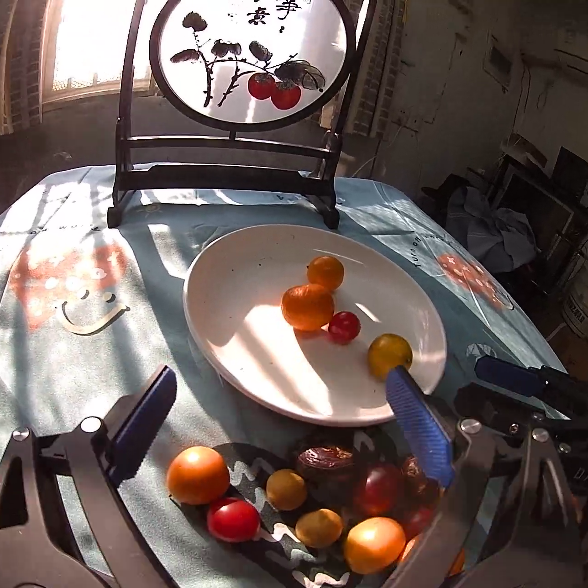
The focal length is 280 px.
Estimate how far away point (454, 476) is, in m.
0.050
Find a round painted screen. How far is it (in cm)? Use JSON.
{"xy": [253, 64], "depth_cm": 30.8}
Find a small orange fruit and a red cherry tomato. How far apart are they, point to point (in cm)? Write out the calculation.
Small orange fruit: at (326, 273), depth ≈ 28.6 cm
Red cherry tomato: at (344, 327), depth ≈ 23.8 cm
Offset across the image ≈ 5.0 cm
Depth offset = 28.6 - 23.8 = 4.8 cm
Total distance = √(offset across the image² + depth offset²) = √(5.0² + 4.8²) = 6.9 cm
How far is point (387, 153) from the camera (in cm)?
107.6
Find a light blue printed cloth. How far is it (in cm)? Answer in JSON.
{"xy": [52, 297], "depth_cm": 21.4}
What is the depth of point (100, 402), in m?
0.163
